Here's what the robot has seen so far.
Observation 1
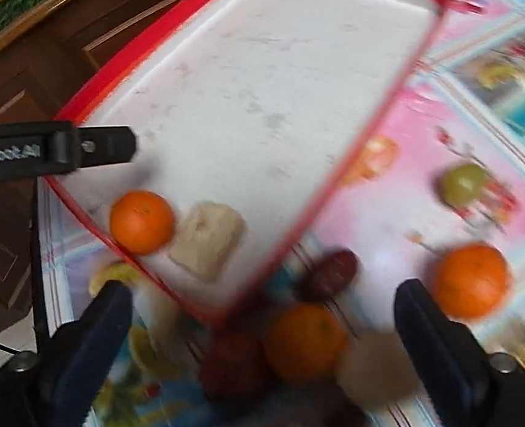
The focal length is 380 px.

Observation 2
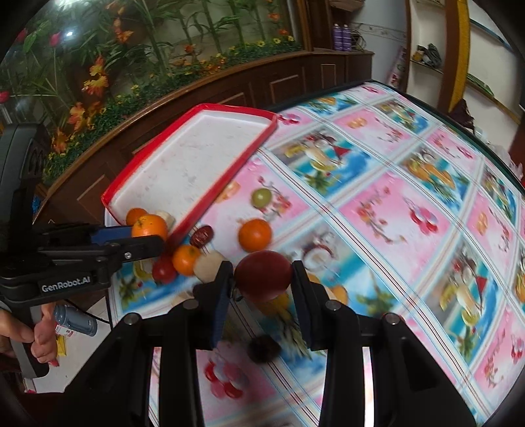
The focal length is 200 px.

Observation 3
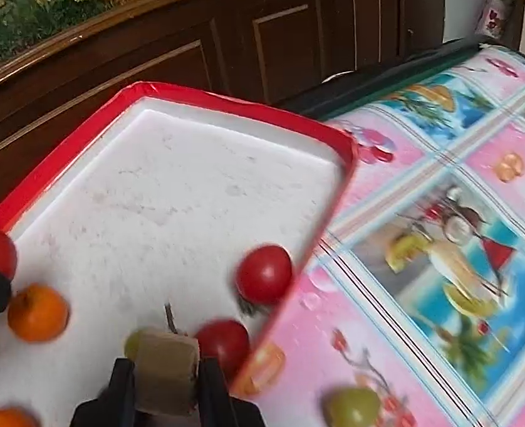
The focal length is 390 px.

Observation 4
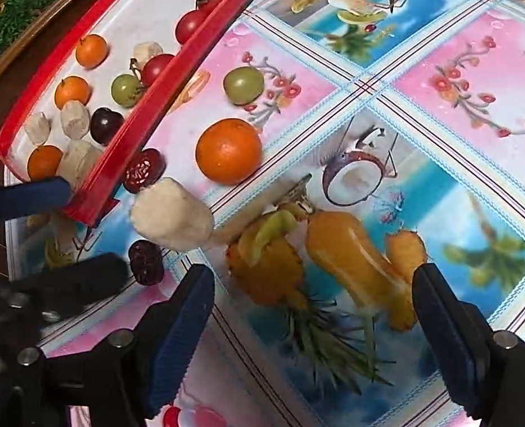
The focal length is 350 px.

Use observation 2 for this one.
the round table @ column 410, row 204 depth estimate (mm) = 209
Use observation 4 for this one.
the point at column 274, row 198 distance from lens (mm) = 180
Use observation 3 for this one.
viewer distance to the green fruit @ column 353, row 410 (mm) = 153
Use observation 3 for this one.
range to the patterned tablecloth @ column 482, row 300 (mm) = 207
